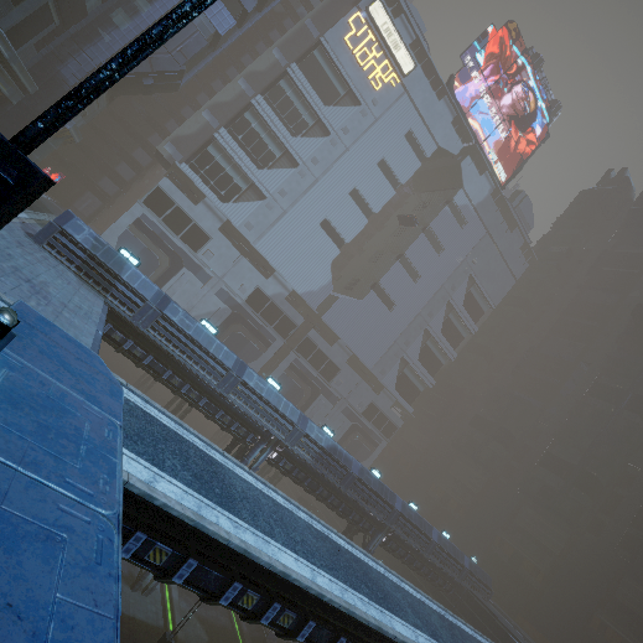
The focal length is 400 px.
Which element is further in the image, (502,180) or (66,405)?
(502,180)

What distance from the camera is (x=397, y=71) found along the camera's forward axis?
51.7 metres

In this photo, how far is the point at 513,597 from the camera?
157 feet

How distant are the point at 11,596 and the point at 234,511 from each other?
9.04 meters

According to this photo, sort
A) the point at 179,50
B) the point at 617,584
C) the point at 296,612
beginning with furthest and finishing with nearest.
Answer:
the point at 617,584 > the point at 179,50 > the point at 296,612

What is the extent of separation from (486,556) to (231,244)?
50680mm

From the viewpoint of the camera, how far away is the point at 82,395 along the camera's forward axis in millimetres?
3078

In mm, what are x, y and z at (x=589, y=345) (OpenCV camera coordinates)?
(41631, 3521, 61670)

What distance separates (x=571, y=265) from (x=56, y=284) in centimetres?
8401

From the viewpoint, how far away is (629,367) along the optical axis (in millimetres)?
52617

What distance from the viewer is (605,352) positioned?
5996cm

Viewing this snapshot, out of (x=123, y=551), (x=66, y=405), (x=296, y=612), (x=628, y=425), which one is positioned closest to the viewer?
(x=66, y=405)

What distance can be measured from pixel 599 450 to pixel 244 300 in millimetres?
46896

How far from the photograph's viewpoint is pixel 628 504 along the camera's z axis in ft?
153

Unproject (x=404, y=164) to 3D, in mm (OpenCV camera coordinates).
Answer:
(11780, -22417, 55220)

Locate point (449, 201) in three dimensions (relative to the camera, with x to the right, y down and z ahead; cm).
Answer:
(1987, -1882, 6081)

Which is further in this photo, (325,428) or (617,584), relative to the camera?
(617,584)

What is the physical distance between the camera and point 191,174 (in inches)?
1715

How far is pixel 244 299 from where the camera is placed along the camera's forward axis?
49155 millimetres

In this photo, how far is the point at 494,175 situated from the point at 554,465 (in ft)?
142

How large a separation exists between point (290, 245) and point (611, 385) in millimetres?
46780

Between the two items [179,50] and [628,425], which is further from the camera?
[628,425]

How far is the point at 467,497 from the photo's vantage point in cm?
5836
